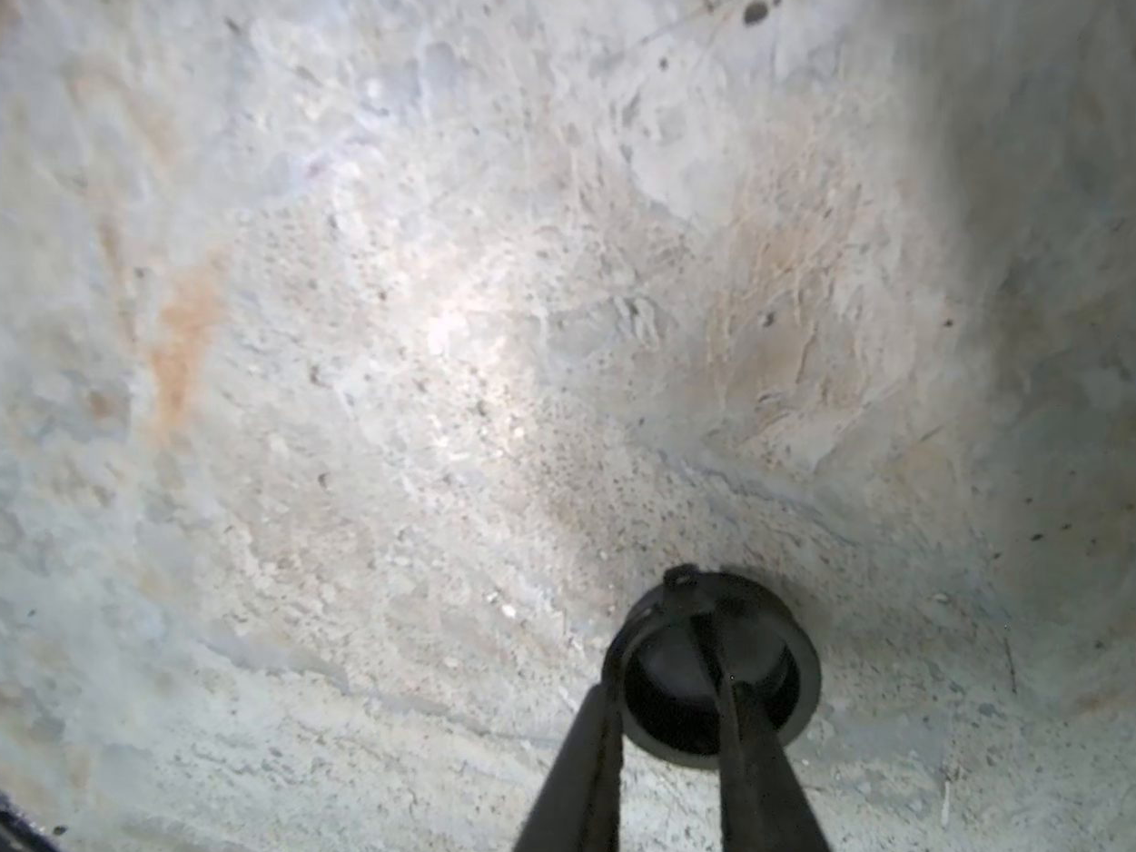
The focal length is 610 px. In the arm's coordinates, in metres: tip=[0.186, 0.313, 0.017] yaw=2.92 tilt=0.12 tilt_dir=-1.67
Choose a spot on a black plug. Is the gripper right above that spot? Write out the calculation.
Black plug: pixel (712, 662)
Where the gripper would land: (660, 672)
Error right in the picture: about 0.008 m
Error up in the picture: about 0.004 m
Picture right, in the arm's axes = (cos(yaw), sin(yaw)) = (cos(2.92), sin(2.92)) = (-0.976, 0.220)
Picture up, in the arm's axes = (-sin(yaw), cos(yaw)) = (-0.220, -0.976)
Move = error right * picture right + error up * picture up = 0.008 * (-0.976, 0.220) + 0.004 * (-0.220, -0.976) = (-0.009, -0.002) m
Goal = tip + move = (0.186, 0.313) + (-0.009, -0.002) = (0.177, 0.311) m
Length of the move = sqrt((-0.009)^2 + (-0.002)^2) = 0.009 m
Lined up (within 0.02 m)? 0.009 < 0.02, so yes
